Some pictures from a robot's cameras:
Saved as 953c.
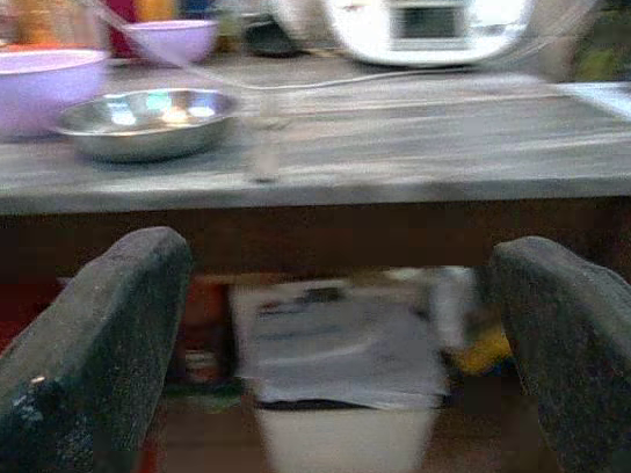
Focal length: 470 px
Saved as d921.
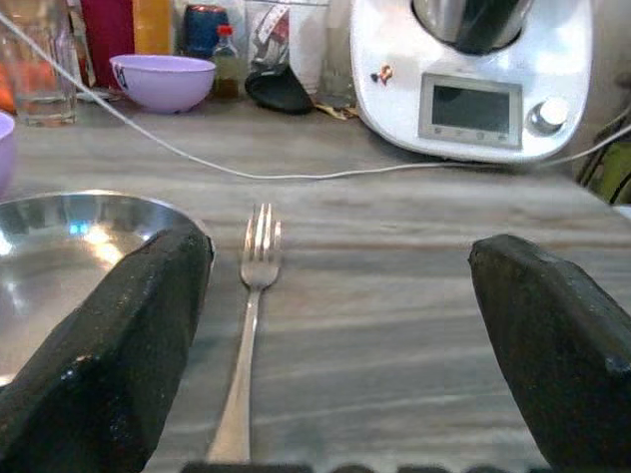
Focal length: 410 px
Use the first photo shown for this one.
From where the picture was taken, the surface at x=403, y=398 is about 30 inches away.
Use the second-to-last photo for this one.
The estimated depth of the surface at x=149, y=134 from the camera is 13 inches.
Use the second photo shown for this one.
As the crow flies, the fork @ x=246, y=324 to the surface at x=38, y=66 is 16 inches.
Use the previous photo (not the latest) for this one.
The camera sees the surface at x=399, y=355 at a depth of 32 inches.
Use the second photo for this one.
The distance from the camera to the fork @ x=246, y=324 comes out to 8 inches.
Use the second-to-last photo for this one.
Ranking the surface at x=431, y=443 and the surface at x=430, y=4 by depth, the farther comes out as the surface at x=431, y=443.
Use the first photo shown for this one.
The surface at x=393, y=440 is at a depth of 32 inches.
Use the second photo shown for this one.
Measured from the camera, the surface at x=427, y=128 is 18 inches away.
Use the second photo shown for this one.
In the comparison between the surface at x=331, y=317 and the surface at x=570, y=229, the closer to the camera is the surface at x=331, y=317.
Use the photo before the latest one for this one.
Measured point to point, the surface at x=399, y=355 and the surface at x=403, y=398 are 3 inches apart.
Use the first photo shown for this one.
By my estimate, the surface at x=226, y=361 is 40 inches from the camera.
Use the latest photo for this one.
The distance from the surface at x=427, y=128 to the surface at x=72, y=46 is 16 inches.
